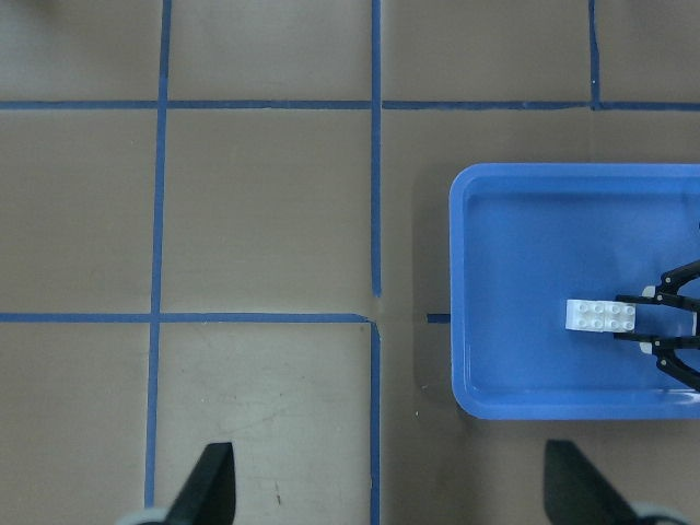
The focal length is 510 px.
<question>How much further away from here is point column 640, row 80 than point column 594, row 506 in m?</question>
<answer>~0.452 m</answer>
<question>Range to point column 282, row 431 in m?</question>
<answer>~0.540 m</answer>
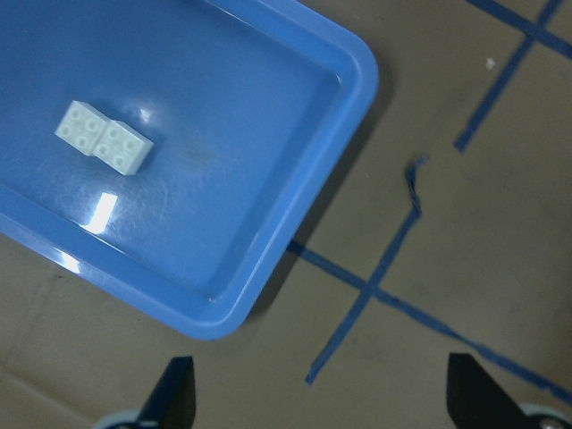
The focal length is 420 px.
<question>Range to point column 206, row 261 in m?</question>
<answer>~0.355 m</answer>
